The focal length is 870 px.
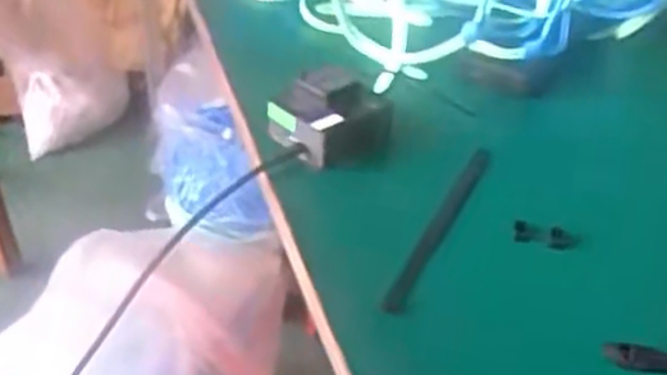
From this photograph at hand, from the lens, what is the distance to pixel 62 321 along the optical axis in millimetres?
1124

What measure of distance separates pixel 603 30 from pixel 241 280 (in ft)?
2.309

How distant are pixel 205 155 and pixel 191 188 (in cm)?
6.2

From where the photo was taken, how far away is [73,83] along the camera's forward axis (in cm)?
206.6

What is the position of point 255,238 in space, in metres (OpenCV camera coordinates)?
(-0.127, 0.083, 1.411)

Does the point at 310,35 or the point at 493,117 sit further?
the point at 310,35

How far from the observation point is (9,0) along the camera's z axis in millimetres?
2172

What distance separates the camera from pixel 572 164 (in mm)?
824

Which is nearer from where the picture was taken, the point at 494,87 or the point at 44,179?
the point at 494,87

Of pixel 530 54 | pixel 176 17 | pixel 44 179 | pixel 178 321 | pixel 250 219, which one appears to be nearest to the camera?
pixel 530 54

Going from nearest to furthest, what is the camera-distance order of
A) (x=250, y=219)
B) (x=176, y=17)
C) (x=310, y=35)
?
(x=310, y=35)
(x=250, y=219)
(x=176, y=17)

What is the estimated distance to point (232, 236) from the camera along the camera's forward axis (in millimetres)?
1410

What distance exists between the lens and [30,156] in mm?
1989

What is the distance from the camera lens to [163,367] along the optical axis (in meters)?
1.129

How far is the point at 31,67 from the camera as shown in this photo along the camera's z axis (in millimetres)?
2053

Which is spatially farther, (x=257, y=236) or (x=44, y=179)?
(x=44, y=179)

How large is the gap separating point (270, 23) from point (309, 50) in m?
0.070

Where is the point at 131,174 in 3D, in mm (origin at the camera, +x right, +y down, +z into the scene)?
(-457, -29, 1950)

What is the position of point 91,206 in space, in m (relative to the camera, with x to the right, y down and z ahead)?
(-0.534, 0.042, 1.902)

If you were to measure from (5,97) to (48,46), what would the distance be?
165 millimetres

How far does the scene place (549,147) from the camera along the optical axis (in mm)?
820

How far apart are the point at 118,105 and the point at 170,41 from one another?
0.838 ft

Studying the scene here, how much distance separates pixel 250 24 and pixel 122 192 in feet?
3.303
